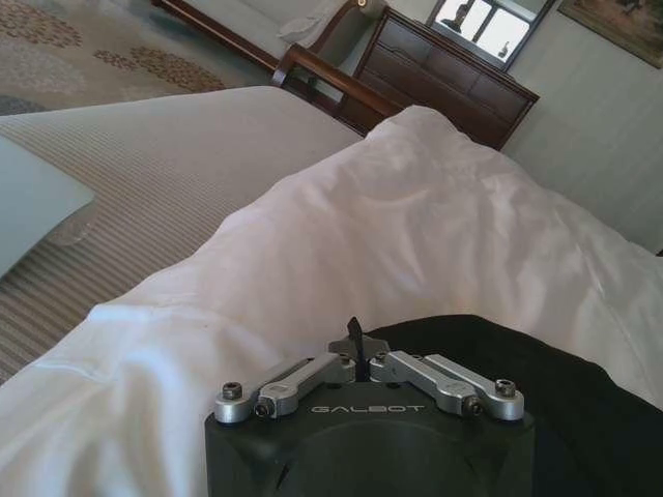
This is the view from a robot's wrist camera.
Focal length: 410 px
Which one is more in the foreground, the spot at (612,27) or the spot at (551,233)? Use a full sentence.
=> The spot at (612,27) and the spot at (551,233) differ in depth, and the closer of them is the spot at (551,233).
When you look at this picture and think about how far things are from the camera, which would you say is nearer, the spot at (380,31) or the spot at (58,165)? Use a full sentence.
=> Between the spot at (380,31) and the spot at (58,165), the lens is nearest to the spot at (58,165).
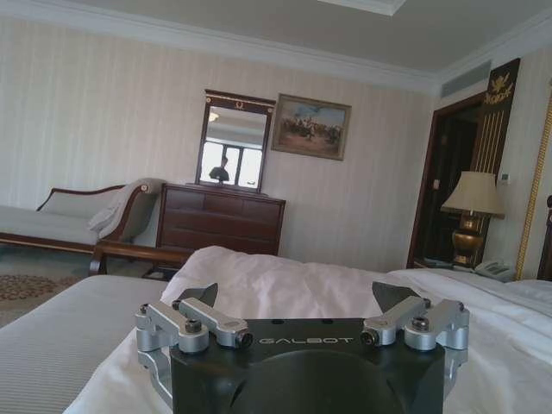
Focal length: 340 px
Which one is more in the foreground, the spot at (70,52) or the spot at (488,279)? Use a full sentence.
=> The spot at (70,52) and the spot at (488,279) differ in depth, and the closer of them is the spot at (488,279).
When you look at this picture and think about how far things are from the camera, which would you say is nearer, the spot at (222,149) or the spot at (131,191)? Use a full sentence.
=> Between the spot at (222,149) and the spot at (131,191), the lens is nearest to the spot at (131,191).
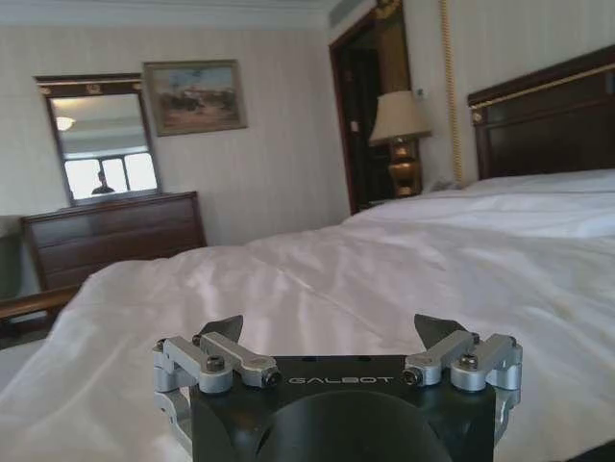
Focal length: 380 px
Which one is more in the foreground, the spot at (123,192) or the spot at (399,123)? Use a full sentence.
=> The spot at (123,192) and the spot at (399,123) differ in depth, and the closer of them is the spot at (399,123).
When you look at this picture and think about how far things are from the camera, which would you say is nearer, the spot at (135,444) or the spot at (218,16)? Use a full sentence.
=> Between the spot at (135,444) and the spot at (218,16), the lens is nearest to the spot at (135,444).
